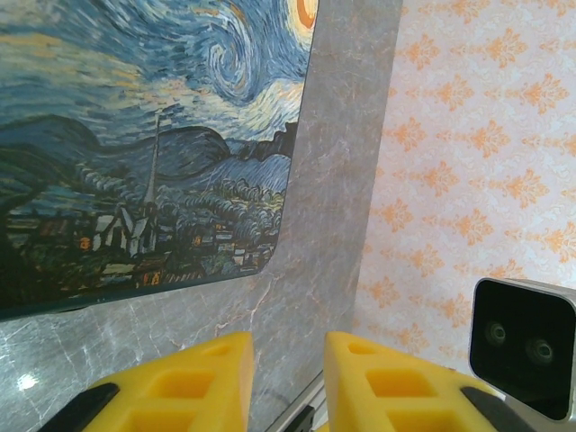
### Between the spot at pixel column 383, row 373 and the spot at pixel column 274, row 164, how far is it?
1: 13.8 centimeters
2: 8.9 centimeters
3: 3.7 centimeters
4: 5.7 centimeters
2

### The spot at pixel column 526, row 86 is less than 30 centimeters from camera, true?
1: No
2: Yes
1

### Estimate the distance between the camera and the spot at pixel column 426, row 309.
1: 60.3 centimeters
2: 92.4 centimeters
1

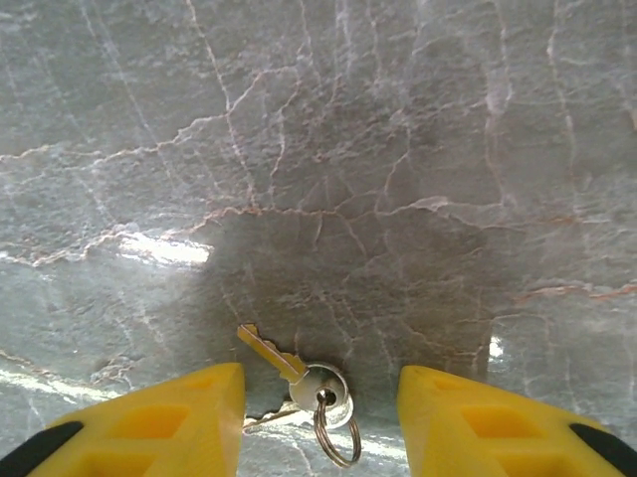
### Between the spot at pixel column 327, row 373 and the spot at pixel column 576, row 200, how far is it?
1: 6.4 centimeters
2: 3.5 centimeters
1

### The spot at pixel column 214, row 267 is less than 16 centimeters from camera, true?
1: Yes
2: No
1

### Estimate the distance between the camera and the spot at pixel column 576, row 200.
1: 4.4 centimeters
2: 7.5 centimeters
2

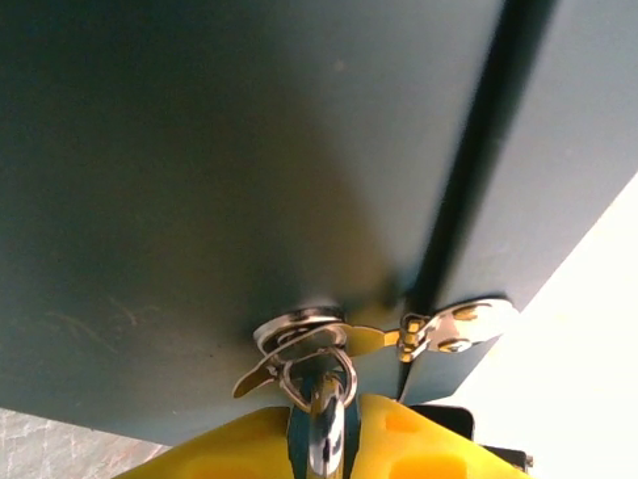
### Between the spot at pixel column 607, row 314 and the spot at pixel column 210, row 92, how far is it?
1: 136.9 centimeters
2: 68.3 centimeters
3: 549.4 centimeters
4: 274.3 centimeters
2

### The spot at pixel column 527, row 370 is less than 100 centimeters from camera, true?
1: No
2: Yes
2

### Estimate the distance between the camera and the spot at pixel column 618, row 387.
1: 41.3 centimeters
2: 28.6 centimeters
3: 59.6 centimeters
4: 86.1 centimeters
3

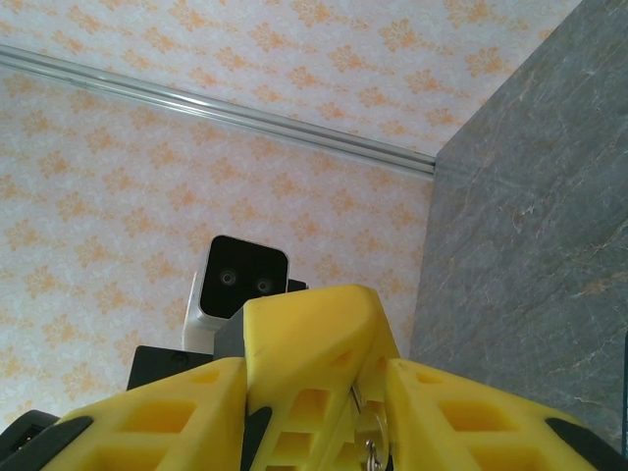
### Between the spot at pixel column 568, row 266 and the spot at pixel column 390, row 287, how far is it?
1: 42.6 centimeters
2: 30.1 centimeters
1

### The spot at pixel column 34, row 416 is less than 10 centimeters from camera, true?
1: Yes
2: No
2

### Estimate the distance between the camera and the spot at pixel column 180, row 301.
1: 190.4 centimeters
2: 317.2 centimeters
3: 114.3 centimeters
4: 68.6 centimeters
4

